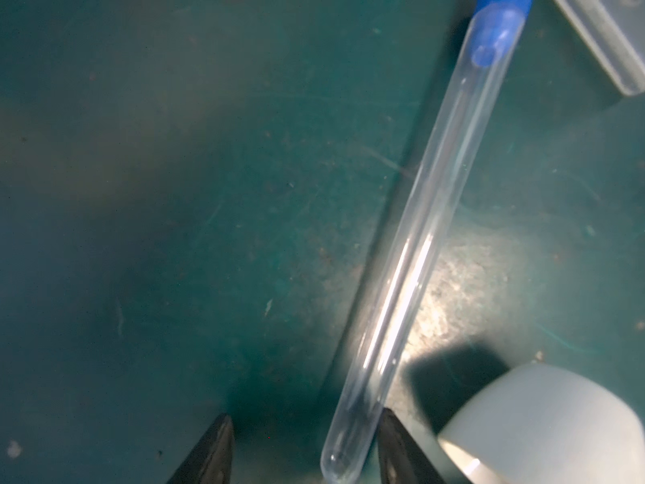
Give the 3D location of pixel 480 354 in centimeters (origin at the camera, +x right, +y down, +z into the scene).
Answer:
(5.6, 3.8, 9.8)

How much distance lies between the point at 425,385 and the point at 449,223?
0.176 feet

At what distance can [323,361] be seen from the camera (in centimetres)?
9.2

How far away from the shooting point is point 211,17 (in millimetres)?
92

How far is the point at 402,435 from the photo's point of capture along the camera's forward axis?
0.076 meters

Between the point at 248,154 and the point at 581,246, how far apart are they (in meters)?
0.120

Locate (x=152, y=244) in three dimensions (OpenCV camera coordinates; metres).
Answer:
(-0.057, 0.001, 0.087)

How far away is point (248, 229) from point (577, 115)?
0.118 meters

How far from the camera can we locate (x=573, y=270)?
4.03 inches

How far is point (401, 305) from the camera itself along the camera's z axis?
94 mm

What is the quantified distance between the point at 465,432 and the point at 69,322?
0.433 feet

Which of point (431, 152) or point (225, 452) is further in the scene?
point (431, 152)

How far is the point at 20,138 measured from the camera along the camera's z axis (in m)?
0.084

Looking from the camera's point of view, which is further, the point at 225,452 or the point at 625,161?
the point at 625,161

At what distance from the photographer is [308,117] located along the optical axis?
0.094 metres

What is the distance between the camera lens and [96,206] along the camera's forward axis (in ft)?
0.281

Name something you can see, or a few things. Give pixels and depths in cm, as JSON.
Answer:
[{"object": "blue cap", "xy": [495, 31], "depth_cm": 9.4}, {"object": "small white cup", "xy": [550, 422], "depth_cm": 7.4}, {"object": "dark green worktop", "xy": [132, 210], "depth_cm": 8.7}]
